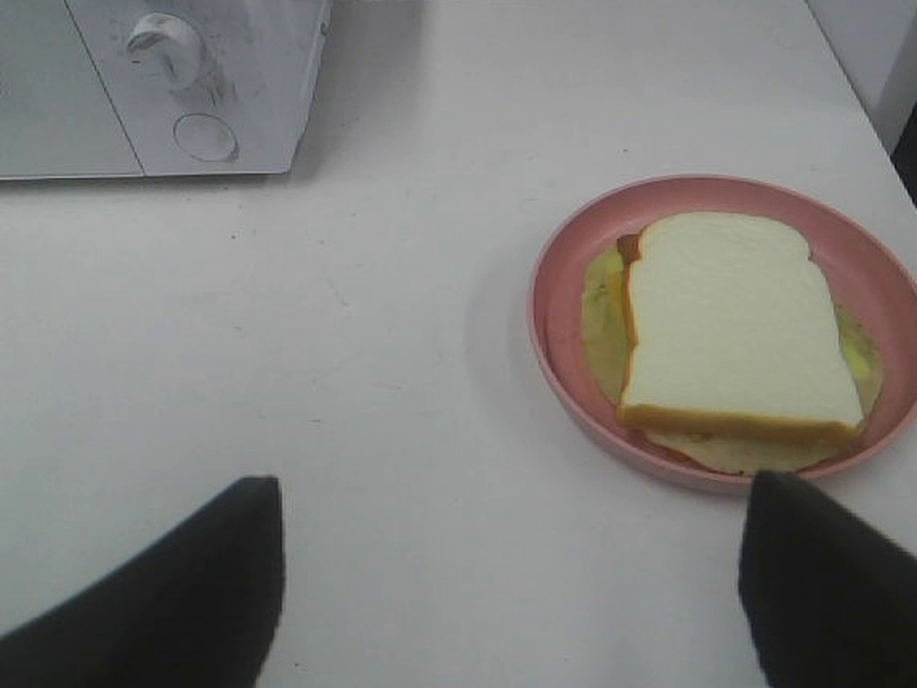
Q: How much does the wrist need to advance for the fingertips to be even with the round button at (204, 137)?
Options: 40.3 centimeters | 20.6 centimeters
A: 40.3 centimeters
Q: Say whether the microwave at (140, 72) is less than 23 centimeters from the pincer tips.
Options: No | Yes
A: No
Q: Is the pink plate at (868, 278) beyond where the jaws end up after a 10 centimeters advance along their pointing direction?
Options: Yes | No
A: Yes
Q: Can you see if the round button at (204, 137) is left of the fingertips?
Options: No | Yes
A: Yes
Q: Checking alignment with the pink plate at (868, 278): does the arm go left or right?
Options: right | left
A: right
